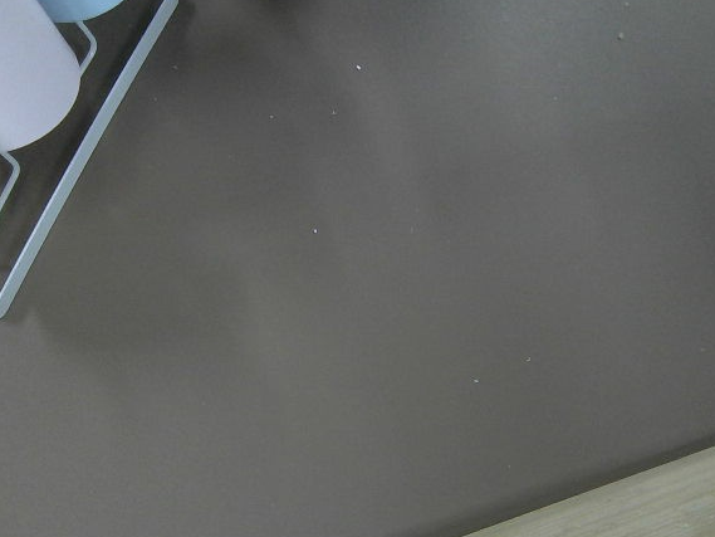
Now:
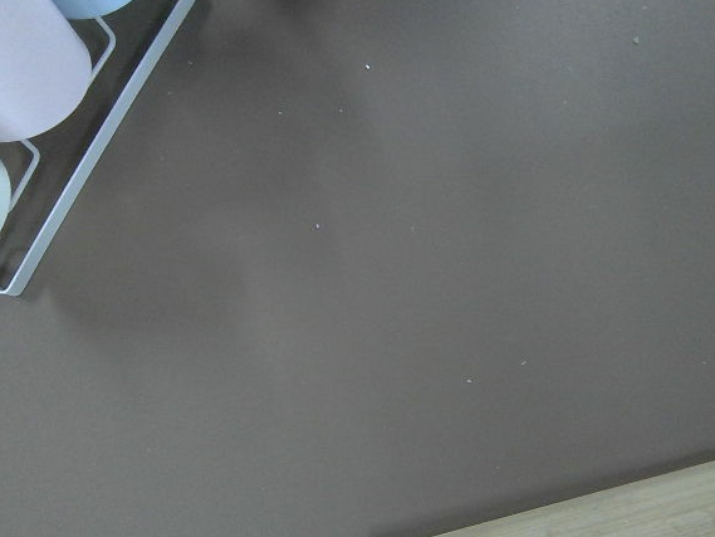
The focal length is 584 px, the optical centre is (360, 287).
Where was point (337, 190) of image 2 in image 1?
[334, 194]
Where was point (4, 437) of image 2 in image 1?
out of view
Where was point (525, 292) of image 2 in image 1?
[527, 289]
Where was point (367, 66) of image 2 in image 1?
[358, 66]
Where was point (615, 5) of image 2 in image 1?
[598, 2]
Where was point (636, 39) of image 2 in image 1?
[620, 35]
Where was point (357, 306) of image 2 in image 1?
[361, 311]
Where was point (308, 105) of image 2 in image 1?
[300, 107]
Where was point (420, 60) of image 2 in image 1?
[410, 60]
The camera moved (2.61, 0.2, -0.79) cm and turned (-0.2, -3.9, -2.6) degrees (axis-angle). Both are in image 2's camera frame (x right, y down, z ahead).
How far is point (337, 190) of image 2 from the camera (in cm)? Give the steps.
Match in image 1: (334, 194)
Lens distortion: small
With the camera's turn undone = (334, 194) rotated by (0.2, 3.9, 2.6) degrees = (378, 192)
Shift in x = 378 - 337 = 41 px
Pixels from centre = 378 - 360 = 18 px
Depth = (focal length × move right - pixels from centre × move ahead) / shift = (584 × 2.61 - 18 × (-0.79)) / 41 = (1524.24 - (-14.22)) / 41 = 1538.46 / 41 = 37.5 cm
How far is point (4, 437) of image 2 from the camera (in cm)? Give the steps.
Match in image 1: out of view, so can't triangulate
Estimated depth ≈ 34.9 cm
